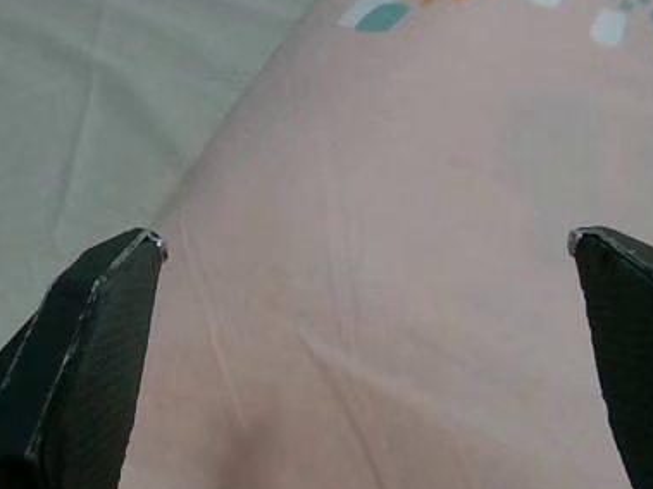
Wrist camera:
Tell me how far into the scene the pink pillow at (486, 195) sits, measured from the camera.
About 10.3 in
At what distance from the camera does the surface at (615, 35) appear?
About 12.2 in
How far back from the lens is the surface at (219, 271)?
About 10.3 in
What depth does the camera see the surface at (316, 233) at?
About 10.2 in
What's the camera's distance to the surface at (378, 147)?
About 10.8 in
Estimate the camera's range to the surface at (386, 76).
About 11.6 in
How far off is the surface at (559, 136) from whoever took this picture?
About 10.9 in
